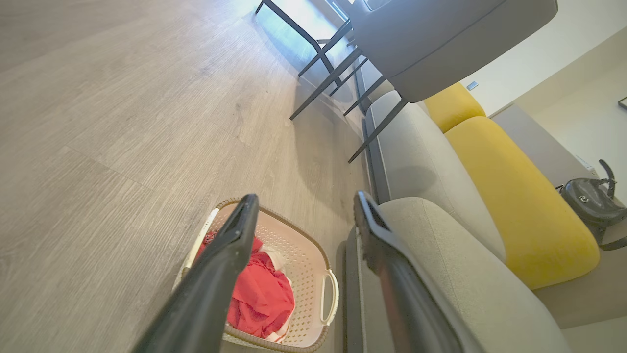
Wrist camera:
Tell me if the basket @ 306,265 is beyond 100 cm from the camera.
no
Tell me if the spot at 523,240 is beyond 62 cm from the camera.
yes
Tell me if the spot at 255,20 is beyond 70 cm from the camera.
yes
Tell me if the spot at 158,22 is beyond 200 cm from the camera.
no
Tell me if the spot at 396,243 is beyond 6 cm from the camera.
yes
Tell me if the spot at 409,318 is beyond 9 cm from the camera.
no
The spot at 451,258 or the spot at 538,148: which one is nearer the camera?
the spot at 451,258
